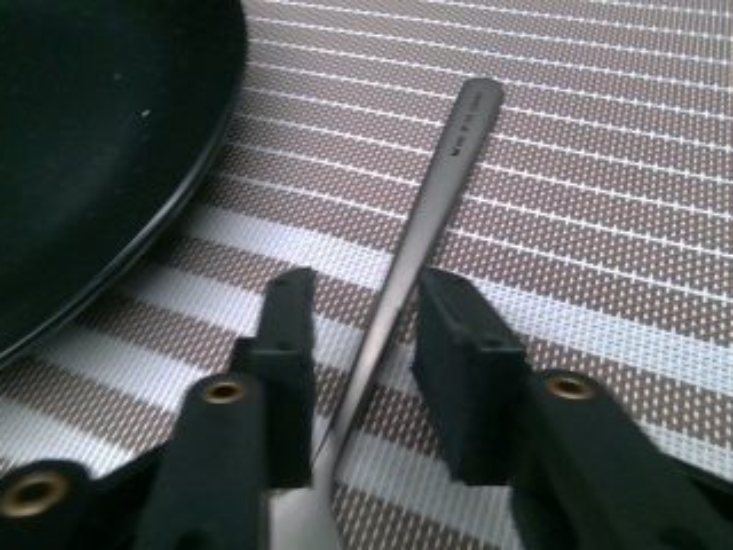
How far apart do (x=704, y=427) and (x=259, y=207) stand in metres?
0.12

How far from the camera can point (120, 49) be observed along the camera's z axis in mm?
164

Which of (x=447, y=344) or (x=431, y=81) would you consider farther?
(x=431, y=81)

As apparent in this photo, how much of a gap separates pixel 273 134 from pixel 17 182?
77 millimetres

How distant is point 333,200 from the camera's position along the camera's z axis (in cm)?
13.9

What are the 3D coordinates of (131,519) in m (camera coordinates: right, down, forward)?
(-0.029, 0.030, 0.059)

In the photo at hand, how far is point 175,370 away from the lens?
11.4 centimetres

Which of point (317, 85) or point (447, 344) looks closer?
point (447, 344)

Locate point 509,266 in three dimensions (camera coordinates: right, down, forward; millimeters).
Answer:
(35, -2, 127)

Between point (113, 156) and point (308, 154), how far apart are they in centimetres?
5.7

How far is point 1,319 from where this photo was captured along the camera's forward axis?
0.10 m

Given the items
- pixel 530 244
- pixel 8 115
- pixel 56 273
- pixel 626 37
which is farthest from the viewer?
pixel 626 37

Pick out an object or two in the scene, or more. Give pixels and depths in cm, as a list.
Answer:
- metal utensil [463, 127]: 14.9 cm
- striped placemat [617, 173]: 14.2 cm
- black plate [12, 147]: 14.4 cm

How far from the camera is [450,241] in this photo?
0.13 metres

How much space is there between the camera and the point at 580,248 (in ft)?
0.42

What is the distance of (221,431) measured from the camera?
5.8 cm

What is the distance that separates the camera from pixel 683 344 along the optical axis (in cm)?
11.6

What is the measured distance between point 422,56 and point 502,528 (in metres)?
0.14
